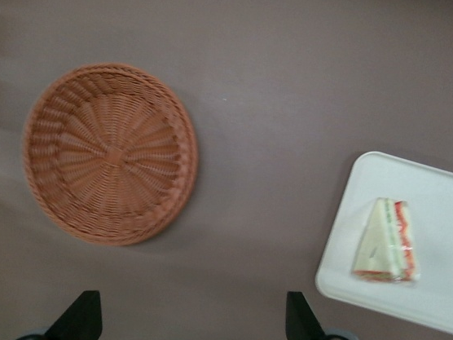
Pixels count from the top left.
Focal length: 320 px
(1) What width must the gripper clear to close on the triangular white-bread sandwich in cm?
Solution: 7.9 cm
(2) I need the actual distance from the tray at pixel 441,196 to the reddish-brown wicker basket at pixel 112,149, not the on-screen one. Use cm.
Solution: 57.0 cm
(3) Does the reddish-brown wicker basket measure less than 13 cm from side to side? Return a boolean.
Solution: false
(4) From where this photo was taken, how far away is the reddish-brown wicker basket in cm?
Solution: 54.8 cm
